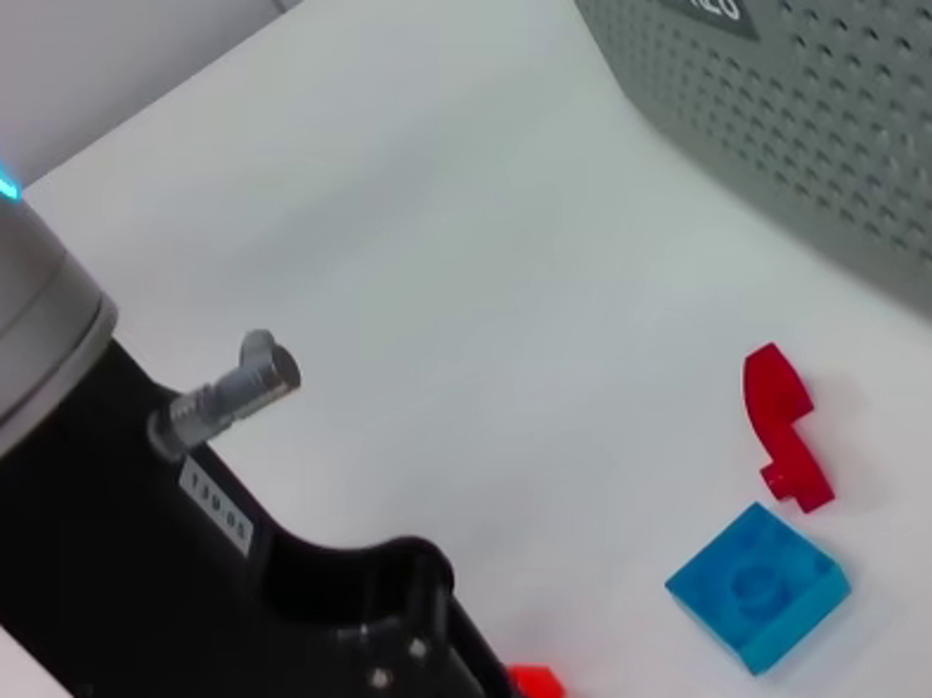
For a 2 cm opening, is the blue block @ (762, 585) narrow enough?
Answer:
no
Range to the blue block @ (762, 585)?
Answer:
34.4 cm
